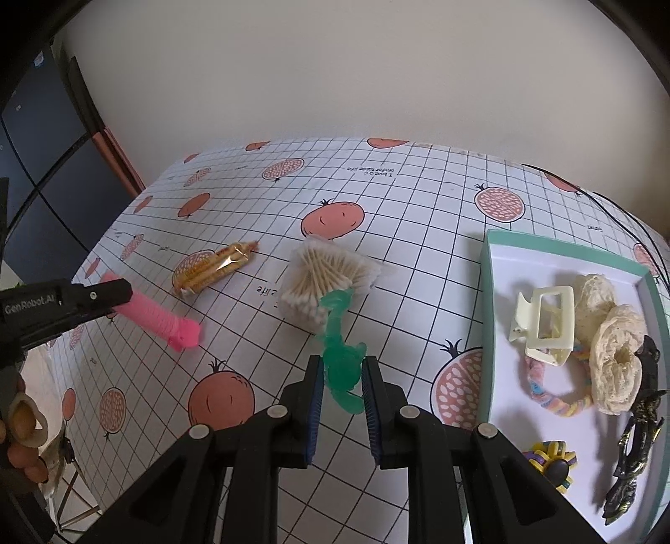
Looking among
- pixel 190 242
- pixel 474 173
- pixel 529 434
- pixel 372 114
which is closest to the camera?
pixel 529 434

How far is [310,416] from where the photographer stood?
79 millimetres

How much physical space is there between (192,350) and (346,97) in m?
0.477

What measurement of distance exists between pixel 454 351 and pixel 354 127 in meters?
0.446

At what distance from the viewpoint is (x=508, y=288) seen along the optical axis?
0.598 feet

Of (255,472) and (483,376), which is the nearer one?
(255,472)

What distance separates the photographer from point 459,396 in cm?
15.2

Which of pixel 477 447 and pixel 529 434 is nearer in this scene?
pixel 477 447

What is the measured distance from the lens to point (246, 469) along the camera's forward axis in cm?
5.3

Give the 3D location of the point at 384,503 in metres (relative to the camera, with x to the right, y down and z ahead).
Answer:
(0.029, 0.133, 0.123)

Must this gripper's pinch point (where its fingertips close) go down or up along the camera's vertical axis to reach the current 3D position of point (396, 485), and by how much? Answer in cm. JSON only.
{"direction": "down", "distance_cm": 8.5}

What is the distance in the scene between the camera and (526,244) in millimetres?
180

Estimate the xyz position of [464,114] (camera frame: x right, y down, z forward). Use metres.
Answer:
(0.207, -0.299, 0.310)

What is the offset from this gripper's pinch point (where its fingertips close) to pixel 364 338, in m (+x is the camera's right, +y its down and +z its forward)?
(0.018, -0.004, 0.062)

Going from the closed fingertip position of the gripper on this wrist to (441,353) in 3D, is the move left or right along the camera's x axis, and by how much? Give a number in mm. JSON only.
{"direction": "right", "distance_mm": 72}

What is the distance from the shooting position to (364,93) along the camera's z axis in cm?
35.8

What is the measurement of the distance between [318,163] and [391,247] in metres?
0.217

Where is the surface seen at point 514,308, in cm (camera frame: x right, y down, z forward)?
(14.0, 1.0, 17.2)

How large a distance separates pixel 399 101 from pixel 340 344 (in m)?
0.436

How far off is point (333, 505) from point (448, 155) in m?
0.421

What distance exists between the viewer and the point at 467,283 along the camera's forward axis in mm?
198

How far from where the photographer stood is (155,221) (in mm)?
407

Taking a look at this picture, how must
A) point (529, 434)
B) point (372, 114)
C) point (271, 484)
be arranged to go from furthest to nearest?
point (372, 114), point (529, 434), point (271, 484)

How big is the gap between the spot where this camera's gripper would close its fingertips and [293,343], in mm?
82

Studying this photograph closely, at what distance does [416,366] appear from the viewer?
172 mm

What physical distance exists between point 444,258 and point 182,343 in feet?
0.793

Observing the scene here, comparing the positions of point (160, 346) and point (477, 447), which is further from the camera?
point (160, 346)
